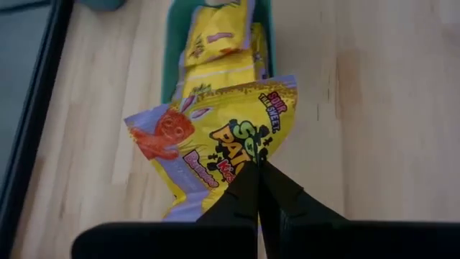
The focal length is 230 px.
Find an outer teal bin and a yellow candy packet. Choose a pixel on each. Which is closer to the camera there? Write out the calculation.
Outer teal bin: pixel (175, 28), depth ≈ 23.5 cm
Yellow candy packet: pixel (219, 129), depth ≈ 11.2 cm
Compare the depths: 11.2 < 23.5
Closer: yellow candy packet
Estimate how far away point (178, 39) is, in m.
0.24
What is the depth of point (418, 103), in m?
0.21
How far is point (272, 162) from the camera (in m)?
0.23
